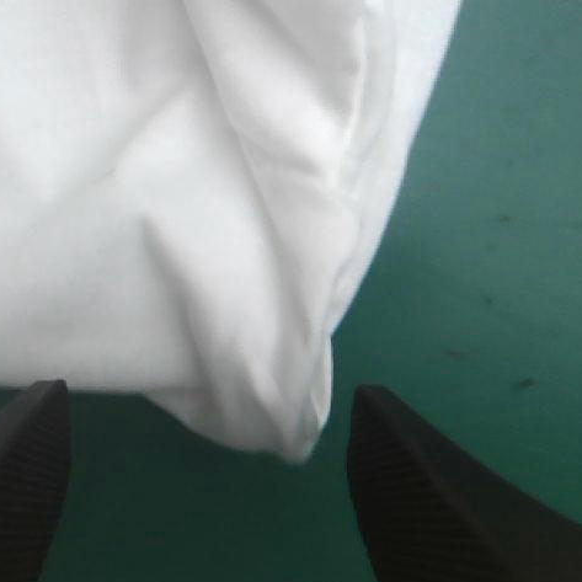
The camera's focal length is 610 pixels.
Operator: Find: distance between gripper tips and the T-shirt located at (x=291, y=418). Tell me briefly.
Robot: Around 0.030 m, I'd say.
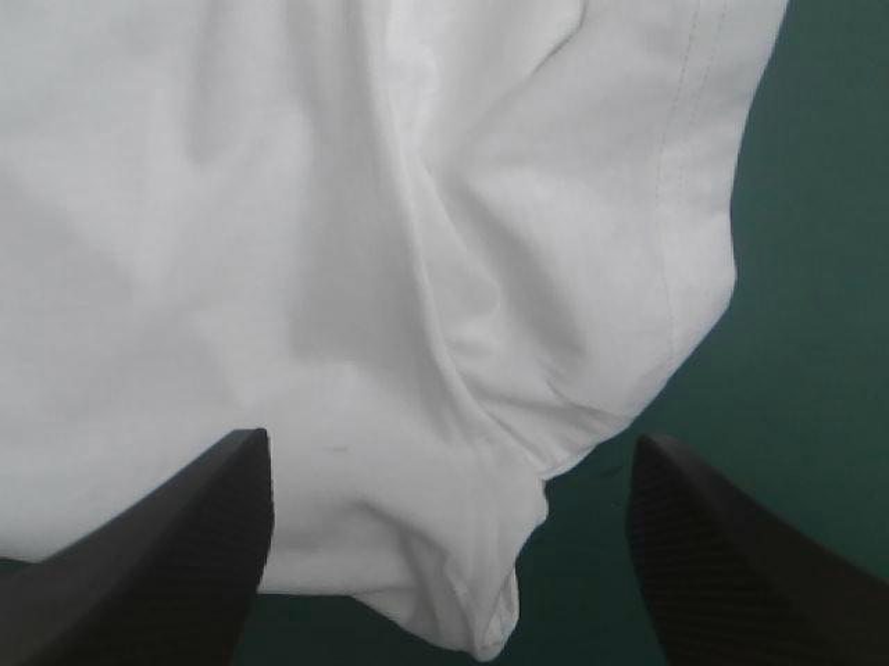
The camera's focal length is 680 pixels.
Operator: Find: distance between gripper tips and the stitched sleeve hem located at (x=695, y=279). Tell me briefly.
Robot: Around 0.111 m, I'd say.
